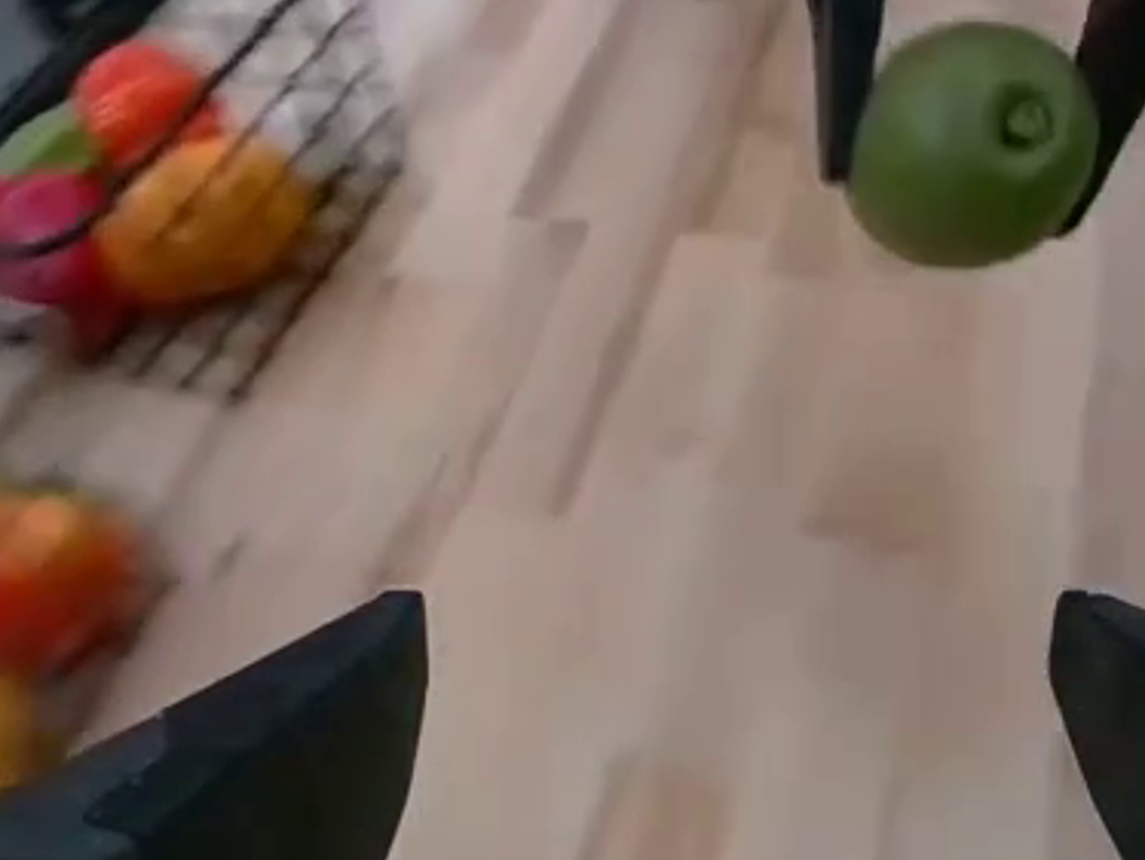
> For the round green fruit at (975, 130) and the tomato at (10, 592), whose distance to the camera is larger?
tomato
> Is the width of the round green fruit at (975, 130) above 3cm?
yep
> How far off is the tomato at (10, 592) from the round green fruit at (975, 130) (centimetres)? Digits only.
32.0
